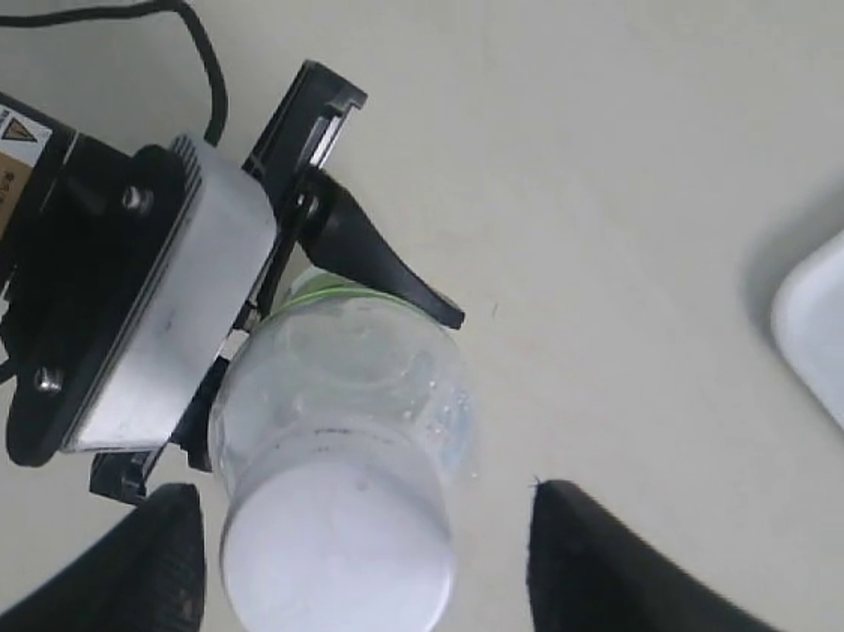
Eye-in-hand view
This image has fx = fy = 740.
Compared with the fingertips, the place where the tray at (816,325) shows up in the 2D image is higher.
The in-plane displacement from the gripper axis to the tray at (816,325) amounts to 210 millimetres to the right and 43 millimetres down.
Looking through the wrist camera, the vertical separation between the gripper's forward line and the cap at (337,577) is 5 millimetres down.
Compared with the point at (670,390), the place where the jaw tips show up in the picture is lower.
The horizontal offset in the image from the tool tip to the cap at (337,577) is 5 millimetres to the left.
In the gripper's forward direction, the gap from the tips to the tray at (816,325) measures 219 millimetres.
